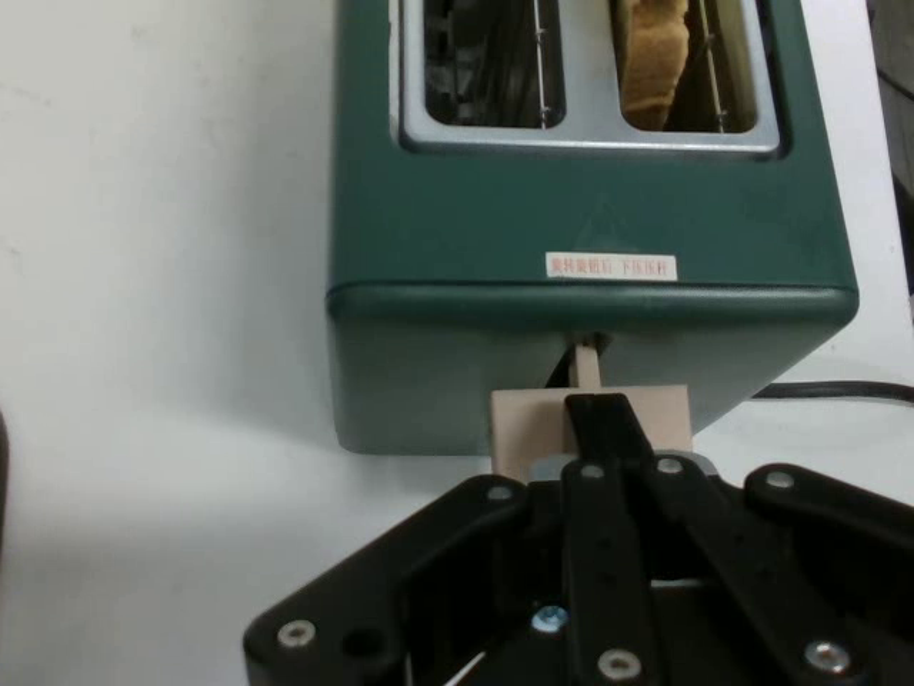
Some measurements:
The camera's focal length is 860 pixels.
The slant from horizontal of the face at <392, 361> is 88°.
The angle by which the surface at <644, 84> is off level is 77°.
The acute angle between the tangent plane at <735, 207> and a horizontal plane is 1°.
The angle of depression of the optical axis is 69°.
